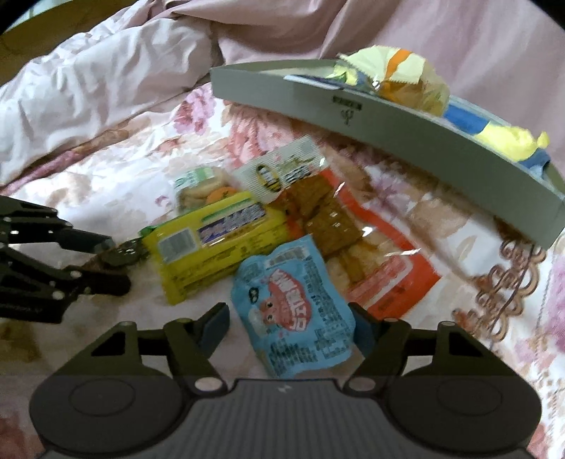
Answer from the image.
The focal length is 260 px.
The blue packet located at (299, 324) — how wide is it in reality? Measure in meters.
0.05 meters
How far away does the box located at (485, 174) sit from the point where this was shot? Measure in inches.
4 inches
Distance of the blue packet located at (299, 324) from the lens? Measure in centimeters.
12 centimeters
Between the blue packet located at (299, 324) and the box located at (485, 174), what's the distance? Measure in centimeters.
13 centimeters
